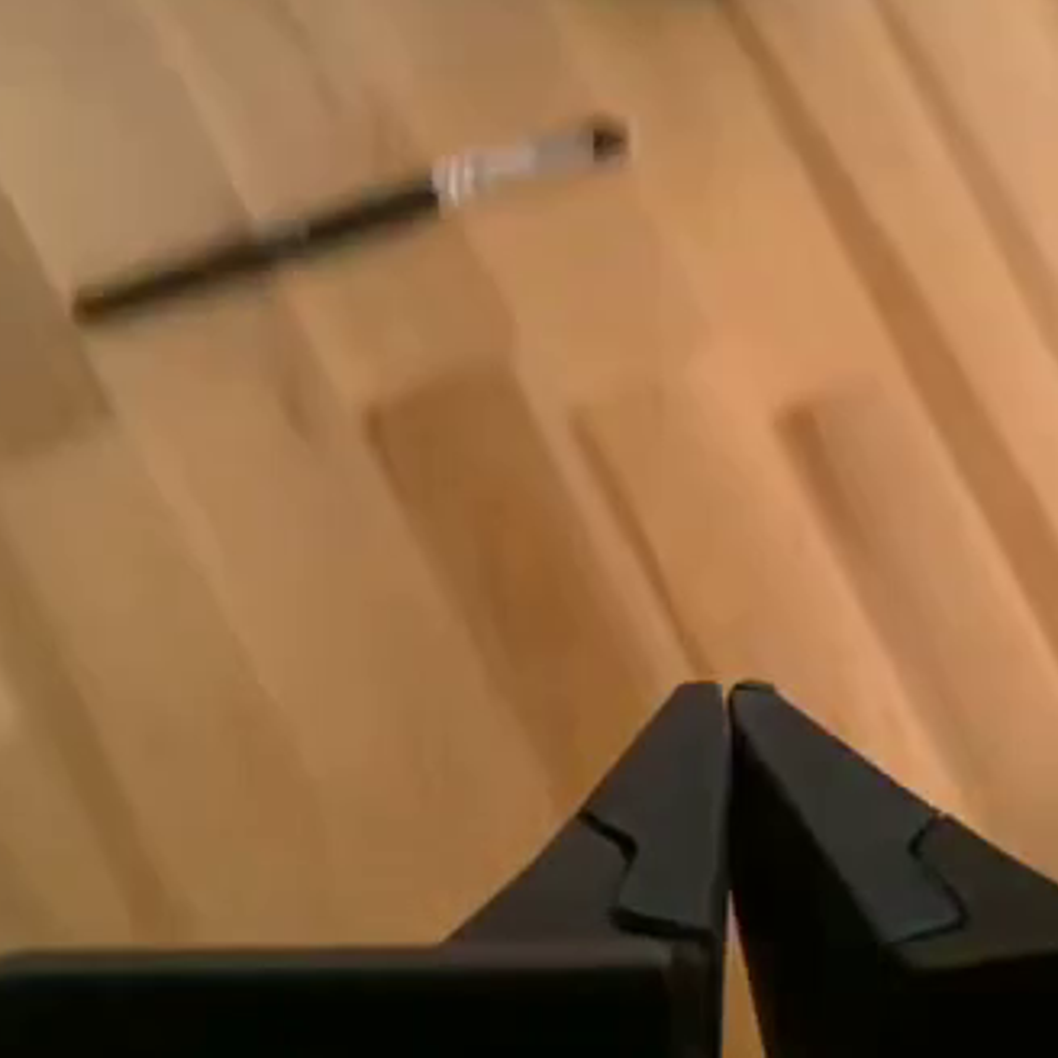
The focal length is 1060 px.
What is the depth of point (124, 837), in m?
0.214
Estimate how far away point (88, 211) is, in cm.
22.8
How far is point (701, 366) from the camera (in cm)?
26.2
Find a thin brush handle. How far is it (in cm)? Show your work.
Pixel: (249, 253)
Opposite edges: (74, 310), (437, 194)
Span in the image = √((437 − 74)² + (310 − 194)²) = 381 px
True span ≈ 8.4 cm
Distance from the camera = focal length × true span / span in the image = 1060 × 8.4 / 381 = 23.4 cm
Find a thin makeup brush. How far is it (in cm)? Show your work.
Pixel: (472, 172)
Opposite edges: (75, 304), (622, 129)
Span in the image = √((622 − 75)² + (304 − 129)²) = 574 px
True span ≈ 13.4 cm
Distance from the camera = focal length × true span / span in the image = 1060 × 13.4 / 574 = 24.7 cm
